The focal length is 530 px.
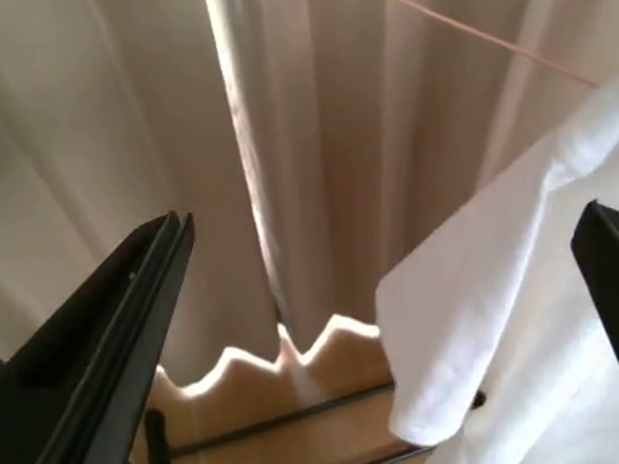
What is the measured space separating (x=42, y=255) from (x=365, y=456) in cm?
82.8

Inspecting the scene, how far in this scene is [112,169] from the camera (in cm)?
81.9

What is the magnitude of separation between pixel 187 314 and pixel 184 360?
0.182 metres

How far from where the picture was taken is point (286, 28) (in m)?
0.728

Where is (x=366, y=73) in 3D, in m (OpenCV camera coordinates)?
(0.090, -0.246, 0.817)

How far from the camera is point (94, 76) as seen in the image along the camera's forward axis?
69.7 centimetres

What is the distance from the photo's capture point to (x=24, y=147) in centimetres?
74.6

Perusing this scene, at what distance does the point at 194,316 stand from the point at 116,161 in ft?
1.573

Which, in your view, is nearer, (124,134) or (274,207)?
(124,134)

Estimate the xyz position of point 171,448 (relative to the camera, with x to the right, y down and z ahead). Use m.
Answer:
(-0.331, 0.525, 1.270)

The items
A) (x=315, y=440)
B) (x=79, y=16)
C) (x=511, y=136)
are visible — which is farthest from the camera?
(x=315, y=440)

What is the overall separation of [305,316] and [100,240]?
0.582 m

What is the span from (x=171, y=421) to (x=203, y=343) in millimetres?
218

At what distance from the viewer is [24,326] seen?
1045 millimetres

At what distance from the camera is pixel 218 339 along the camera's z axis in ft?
4.320

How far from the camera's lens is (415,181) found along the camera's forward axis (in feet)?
3.457

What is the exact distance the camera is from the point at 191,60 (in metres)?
0.728

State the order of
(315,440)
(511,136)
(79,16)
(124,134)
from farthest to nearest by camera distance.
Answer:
(315,440) → (511,136) → (124,134) → (79,16)

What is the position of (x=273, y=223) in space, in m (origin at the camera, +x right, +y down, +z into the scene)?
(-0.070, -0.017, 1.050)

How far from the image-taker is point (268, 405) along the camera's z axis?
1328 millimetres

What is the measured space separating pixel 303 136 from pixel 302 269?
1.275ft

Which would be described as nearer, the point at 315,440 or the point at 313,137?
the point at 313,137
